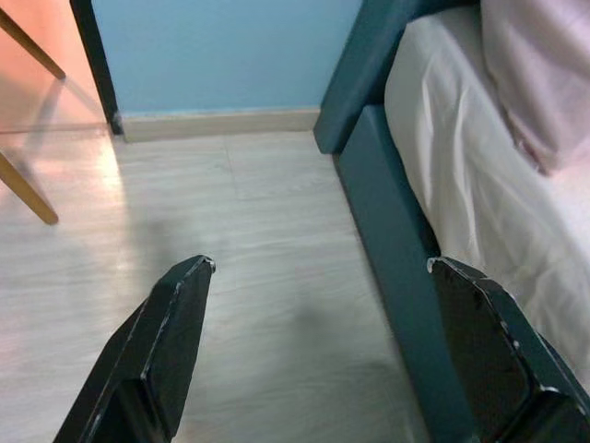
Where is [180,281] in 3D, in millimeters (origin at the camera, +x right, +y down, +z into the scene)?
(-26, 14, 86)

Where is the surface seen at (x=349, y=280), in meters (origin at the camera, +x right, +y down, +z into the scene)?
(0.118, 0.131, 0.818)

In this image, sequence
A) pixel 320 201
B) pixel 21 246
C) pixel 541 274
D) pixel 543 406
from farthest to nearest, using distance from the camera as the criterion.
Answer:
pixel 320 201, pixel 21 246, pixel 541 274, pixel 543 406

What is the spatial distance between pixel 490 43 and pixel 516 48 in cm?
4.7

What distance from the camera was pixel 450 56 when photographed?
522 millimetres

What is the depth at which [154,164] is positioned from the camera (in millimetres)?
831

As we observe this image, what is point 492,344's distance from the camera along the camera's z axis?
0.251 feet

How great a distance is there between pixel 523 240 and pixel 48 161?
0.86 meters

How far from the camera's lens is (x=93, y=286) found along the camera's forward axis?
2.245ft

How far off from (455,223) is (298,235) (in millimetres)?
385

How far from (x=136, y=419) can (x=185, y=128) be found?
85.2 centimetres

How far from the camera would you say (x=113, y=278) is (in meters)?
0.70

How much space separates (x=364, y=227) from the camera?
0.85m

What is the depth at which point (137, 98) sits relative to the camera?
756 mm

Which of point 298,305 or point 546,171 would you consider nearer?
point 546,171

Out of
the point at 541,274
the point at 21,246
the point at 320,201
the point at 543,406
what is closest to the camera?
the point at 543,406

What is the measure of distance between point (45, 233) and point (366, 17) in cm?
71.5

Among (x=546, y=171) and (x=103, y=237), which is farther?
(x=103, y=237)

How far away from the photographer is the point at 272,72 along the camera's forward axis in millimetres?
785

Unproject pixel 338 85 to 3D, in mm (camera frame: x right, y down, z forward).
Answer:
(94, -291, 815)

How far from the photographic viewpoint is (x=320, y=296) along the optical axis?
31.16 inches

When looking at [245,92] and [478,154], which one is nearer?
[478,154]

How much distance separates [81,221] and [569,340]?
797 mm
